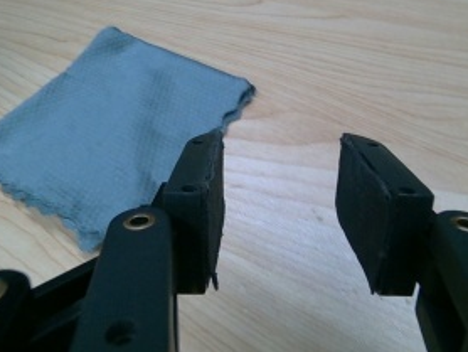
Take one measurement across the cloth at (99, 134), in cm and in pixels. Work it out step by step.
Actual span ≈ 12.0 cm
Edge pixels: (23, 201), (185, 59)
Apparent span = √((185 − 23)² + (201 − 59)²) = 215 px
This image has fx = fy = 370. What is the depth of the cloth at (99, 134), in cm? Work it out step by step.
Depth = focal length × actual span / apparent span = 370 × 12.0 / 215 = 20.7 cm
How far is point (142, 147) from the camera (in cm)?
19.4
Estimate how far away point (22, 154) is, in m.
0.205
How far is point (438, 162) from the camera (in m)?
0.171
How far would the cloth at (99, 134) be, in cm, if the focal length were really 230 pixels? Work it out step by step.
Depth = focal length × actual span / apparent span = 230 × 12.0 / 215 = 12.8 cm
